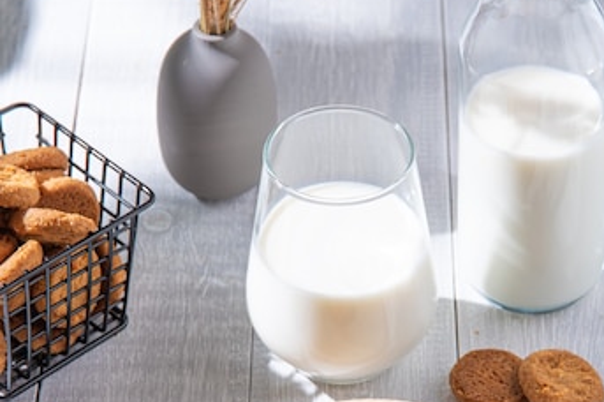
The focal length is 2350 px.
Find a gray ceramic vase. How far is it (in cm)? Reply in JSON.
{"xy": [215, 111], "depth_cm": 126.6}
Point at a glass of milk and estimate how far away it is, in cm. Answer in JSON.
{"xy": [338, 244], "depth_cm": 116.2}
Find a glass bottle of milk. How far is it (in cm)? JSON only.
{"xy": [534, 101], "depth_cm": 119.0}
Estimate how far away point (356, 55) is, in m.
1.406
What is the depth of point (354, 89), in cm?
138.3
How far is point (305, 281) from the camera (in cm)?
115.7
